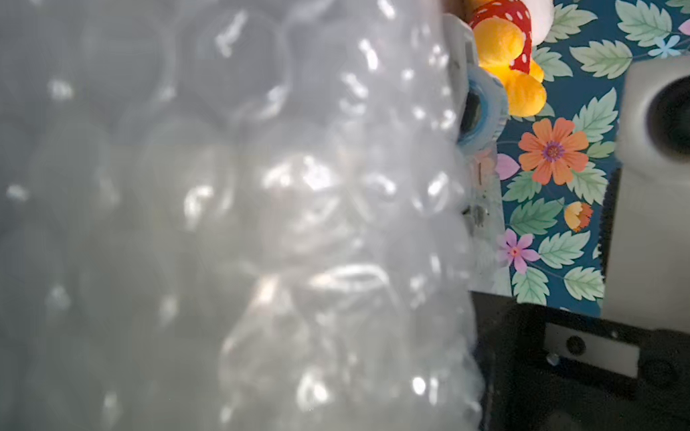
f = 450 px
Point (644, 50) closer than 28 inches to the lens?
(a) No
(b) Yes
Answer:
b
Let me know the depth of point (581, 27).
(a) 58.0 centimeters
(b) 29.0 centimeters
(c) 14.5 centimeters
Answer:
a
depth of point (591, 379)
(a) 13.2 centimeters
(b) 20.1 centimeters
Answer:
a
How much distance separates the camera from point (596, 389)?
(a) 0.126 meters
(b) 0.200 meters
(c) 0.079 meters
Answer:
a
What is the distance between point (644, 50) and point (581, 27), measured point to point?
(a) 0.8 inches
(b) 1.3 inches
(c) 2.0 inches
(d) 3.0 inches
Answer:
d
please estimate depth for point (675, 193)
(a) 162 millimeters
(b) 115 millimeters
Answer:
b
